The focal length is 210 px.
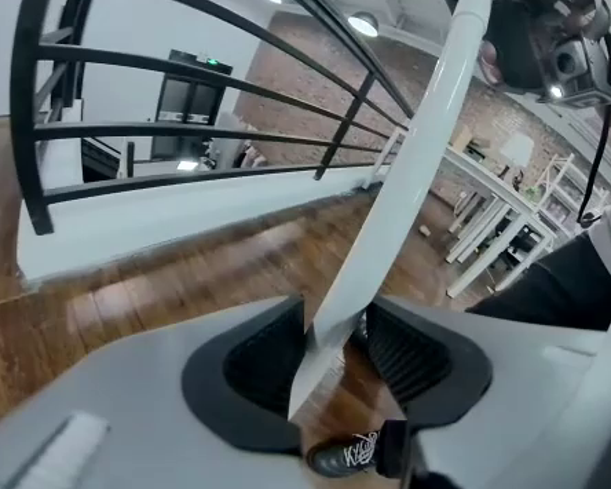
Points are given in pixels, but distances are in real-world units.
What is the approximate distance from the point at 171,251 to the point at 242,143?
19.971 feet

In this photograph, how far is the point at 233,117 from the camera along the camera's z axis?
5.455 m

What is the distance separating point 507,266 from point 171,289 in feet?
11.833

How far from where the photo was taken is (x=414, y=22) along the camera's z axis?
2.270 metres

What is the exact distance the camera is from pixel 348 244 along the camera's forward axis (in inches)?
47.32

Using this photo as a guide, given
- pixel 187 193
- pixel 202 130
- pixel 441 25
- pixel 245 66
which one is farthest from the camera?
pixel 245 66

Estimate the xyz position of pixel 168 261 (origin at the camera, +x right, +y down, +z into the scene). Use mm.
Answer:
(-469, 73, 672)

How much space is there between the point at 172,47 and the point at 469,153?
6.273 meters

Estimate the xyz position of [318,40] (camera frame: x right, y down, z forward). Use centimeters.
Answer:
(17.6, -482.8, 346.2)

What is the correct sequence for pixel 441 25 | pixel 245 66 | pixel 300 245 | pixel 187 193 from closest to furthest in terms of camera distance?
pixel 187 193, pixel 300 245, pixel 441 25, pixel 245 66

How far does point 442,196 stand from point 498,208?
254.2 centimetres

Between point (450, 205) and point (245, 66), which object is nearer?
point (450, 205)

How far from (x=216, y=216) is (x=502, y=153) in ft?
5.833

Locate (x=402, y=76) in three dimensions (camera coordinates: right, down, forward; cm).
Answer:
(185.5, -320.2, 287.7)

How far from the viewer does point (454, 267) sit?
1558mm

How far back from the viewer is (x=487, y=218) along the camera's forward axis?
128.7cm

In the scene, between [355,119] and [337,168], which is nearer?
[337,168]

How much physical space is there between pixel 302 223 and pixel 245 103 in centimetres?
625.4

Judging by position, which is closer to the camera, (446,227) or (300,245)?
(300,245)

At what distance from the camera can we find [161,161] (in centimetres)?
536.9

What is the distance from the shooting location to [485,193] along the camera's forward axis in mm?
1094

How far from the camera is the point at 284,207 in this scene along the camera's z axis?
3.932ft

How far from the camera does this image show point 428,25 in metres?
2.136
